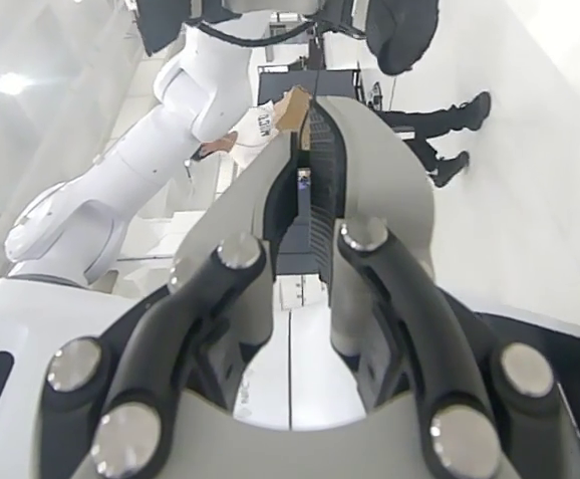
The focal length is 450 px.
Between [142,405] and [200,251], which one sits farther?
[200,251]

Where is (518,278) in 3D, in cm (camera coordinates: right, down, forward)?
(93.7, 13.6, 190.3)

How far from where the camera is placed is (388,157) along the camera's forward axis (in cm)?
10.5

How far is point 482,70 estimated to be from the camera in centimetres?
201.2

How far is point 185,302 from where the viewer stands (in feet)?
0.273

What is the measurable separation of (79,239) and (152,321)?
619 mm

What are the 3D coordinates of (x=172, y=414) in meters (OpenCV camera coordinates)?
(-0.016, 0.022, 0.069)

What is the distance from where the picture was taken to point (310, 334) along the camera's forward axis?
1.572 ft

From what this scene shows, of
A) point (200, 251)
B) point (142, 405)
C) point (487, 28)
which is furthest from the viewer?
point (487, 28)

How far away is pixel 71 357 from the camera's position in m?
0.079

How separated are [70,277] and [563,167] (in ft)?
5.025

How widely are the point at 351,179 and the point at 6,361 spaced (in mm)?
459

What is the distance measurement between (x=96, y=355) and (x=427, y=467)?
0.166ft

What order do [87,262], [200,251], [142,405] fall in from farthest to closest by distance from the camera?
[87,262], [200,251], [142,405]

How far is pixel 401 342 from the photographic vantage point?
79 millimetres

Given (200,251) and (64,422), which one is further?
(200,251)

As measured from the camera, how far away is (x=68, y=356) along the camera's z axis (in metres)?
0.079

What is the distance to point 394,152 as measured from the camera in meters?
0.106

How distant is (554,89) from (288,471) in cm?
177.2

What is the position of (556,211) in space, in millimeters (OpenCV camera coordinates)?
(936, -111, 1565)

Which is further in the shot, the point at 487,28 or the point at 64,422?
the point at 487,28

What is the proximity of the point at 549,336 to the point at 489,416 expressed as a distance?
60.2 centimetres

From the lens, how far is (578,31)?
33.4 cm
